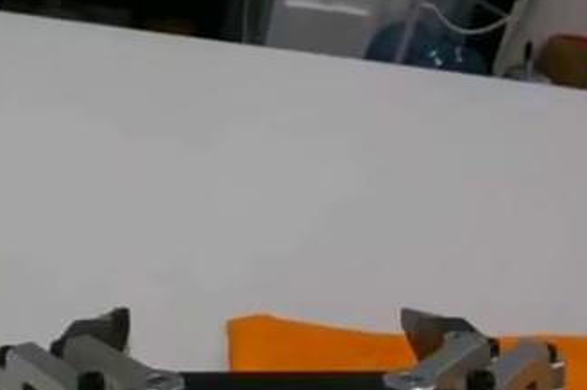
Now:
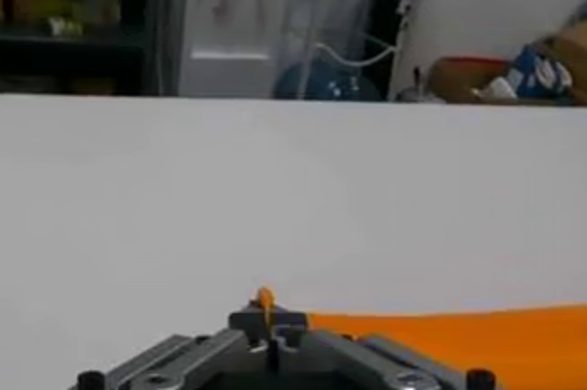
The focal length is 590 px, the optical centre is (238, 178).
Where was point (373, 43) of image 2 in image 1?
[485, 10]
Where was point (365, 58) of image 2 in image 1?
[476, 26]
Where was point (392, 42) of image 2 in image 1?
[508, 10]
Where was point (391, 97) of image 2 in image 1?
[496, 72]
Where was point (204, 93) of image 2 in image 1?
[292, 46]
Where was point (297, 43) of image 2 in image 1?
[402, 1]
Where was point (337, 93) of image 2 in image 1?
[438, 63]
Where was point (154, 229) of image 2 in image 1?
[291, 247]
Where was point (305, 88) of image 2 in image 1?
[404, 52]
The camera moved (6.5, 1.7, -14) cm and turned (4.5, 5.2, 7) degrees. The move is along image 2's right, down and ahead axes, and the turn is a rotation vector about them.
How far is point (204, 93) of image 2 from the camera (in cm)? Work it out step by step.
In image 1: (292, 46)
Lens distortion: small
Without the rotation = (292, 46) rotated by (-4.5, -5.2, -7) degrees = (225, 92)
Parallax in x = 225 - 204 = 21 px
Pixels from centre = 225 - 238 = -13 px
Depth = (focal length * move right - pixels from centre * move ahead) / parallax = (590 * 6.5 - (-13) * (-14)) / 21 = (3835 - 182) / 21 = 3653 / 21 = 174.0 cm
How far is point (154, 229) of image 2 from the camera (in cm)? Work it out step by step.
In image 1: (291, 247)
Lens distortion: small
Without the rotation = (291, 247) rotated by (-4.5, -5.2, -7) degrees = (249, 290)
Parallax in x = 249 - 154 = 95 px
Pixels from centre = 249 - 238 = 11 px
Depth = (focal length * move right - pixels from centre * move ahead) / parallax = (590 * 6.5 - 11 * (-14)) / 95 = (3835 - (-154)) / 95 = 3989 / 95 = 42.0 cm
